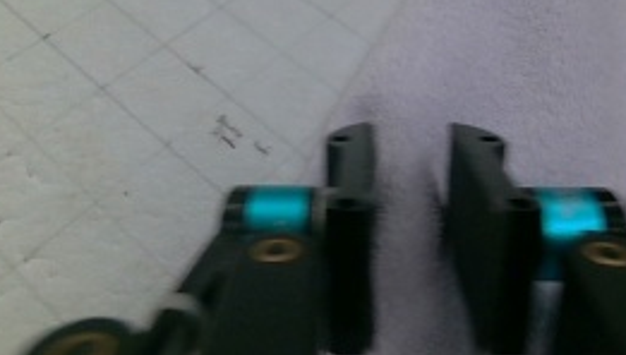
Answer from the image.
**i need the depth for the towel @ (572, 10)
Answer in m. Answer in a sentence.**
The range from the camera to the towel @ (572, 10) is 0.154 m.

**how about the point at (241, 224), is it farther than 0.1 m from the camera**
no

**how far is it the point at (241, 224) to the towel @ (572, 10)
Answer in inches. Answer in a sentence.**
The real-world distance between the point at (241, 224) and the towel @ (572, 10) is approximately 5.2 in.

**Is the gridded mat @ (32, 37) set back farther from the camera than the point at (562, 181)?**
yes

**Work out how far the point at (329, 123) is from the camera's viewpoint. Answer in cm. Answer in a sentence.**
The estimated depth of the point at (329, 123) from the camera is 13.0 cm.

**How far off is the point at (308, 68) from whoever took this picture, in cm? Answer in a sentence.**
In camera coordinates, the point at (308, 68) has a depth of 14.0 cm.

